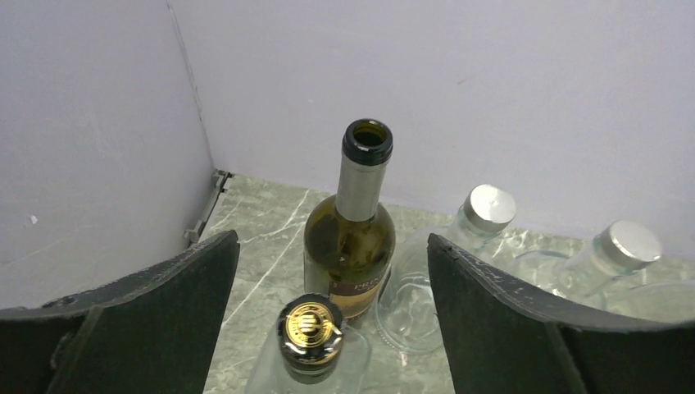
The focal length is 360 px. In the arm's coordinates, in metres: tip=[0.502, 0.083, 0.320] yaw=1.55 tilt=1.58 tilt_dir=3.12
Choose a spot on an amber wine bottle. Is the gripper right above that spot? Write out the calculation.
Amber wine bottle: pixel (348, 230)
Spot straight below the gripper: (314, 393)
Offset right in the picture ≈ 0.015 m
Offset up in the picture ≈ 0.063 m
Picture right, in the arm's axes = (cos(yaw), sin(yaw)) = (cos(1.55), sin(1.55)) = (0.021, 1.000)
Picture up, in the arm's axes = (-sin(yaw), cos(yaw)) = (-1.000, 0.021)
Move = offset right × picture right + offset up × picture up = 0.015 × (0.021, 1.000) + 0.063 × (-1.000, 0.021) = (-0.063, 0.016) m
New position = tip + move = (0.502, 0.083) + (-0.063, 0.016) = (0.439, 0.099) m
Length of the move = √((-0.063)² + 0.016²) = 0.065 m
Lined up (within 0.02 m)? 0.065 ≥ 0.02, so no
